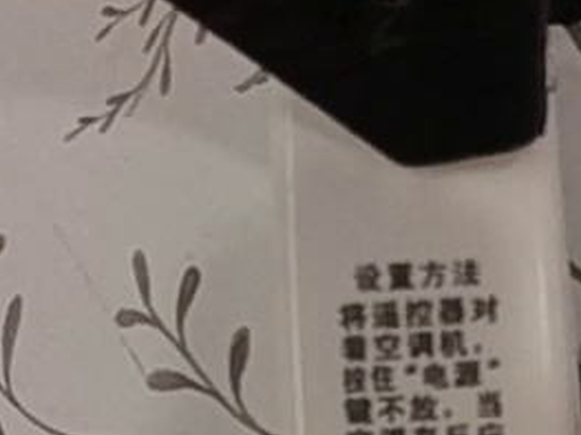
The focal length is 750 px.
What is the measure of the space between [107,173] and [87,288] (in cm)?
1.6

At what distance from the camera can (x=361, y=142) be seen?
7.3 centimetres

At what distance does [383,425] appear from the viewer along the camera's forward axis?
0.07m

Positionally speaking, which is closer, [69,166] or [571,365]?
[571,365]

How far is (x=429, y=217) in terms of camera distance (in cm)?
7.0

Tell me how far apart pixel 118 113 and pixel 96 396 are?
0.132 ft

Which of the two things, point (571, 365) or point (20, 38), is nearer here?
point (571, 365)

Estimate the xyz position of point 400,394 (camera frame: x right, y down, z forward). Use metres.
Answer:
(0.010, 0.017, 0.069)

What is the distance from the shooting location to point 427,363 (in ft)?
0.23

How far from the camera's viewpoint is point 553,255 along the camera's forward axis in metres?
0.07

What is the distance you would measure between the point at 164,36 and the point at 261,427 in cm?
5.7

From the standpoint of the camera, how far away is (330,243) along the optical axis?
7.2 centimetres

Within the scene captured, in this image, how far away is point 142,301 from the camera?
10.4cm

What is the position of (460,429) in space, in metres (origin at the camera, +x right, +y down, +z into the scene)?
(0.016, 0.020, 0.067)

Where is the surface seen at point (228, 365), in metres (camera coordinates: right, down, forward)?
(-0.008, 0.019, 0.100)

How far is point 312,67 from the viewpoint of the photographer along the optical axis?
64 millimetres

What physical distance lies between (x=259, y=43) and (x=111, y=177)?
0.05 meters

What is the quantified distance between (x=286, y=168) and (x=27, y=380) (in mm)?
58

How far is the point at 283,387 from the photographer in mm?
97
